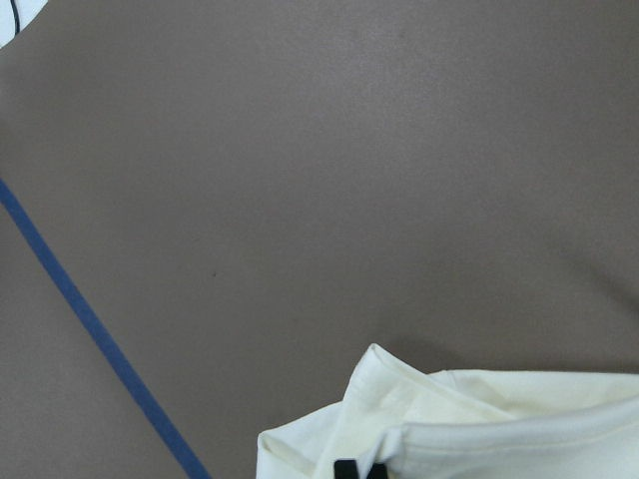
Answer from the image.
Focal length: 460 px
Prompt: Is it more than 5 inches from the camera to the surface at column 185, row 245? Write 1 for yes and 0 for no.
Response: 1

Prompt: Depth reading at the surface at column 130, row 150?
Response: roughly 10.6 inches

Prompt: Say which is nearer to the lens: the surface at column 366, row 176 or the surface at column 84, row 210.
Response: the surface at column 366, row 176

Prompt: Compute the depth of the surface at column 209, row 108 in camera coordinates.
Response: roughly 10.1 inches

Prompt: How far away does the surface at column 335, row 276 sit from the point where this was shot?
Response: roughly 8.9 inches

